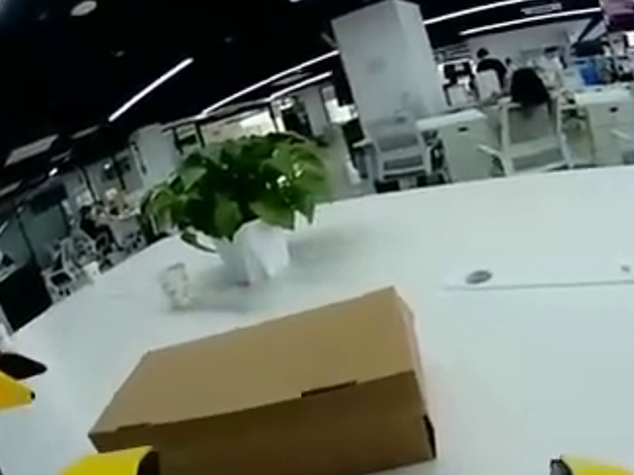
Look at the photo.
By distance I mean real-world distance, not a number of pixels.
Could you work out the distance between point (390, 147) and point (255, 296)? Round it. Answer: 2.9 m
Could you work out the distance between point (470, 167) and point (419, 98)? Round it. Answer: 2.6 m
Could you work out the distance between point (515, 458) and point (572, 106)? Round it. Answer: 3.1 m
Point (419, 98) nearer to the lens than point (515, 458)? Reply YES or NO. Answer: NO
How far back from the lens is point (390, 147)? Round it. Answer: 3.5 m
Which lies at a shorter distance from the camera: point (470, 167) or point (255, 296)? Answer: Point (255, 296)
